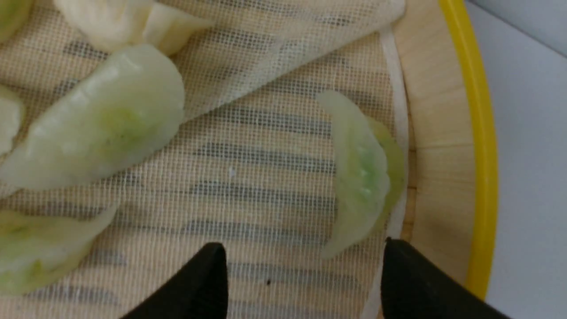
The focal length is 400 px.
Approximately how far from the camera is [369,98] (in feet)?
0.553

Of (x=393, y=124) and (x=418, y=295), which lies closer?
(x=418, y=295)

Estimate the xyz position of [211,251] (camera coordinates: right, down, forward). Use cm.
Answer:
(-1.9, 2.3, 10.4)

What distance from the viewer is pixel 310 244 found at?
0.552ft

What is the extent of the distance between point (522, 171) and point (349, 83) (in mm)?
99

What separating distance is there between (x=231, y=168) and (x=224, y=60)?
1.70 inches

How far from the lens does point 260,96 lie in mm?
162

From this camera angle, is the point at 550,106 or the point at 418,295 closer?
the point at 418,295

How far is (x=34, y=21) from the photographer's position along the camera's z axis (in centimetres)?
14.8

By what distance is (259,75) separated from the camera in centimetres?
16.0

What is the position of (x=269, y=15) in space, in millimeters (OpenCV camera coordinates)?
(-6, -59, 162)

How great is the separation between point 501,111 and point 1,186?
0.215 metres

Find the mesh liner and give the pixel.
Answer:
(266, 177)

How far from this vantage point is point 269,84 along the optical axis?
16.2 centimetres

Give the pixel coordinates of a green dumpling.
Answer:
(361, 177)

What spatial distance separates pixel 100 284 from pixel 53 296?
0.017 metres

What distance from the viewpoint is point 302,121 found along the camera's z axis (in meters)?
0.165

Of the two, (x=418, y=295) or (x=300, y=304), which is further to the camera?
(x=300, y=304)

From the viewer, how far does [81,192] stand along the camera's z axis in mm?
153
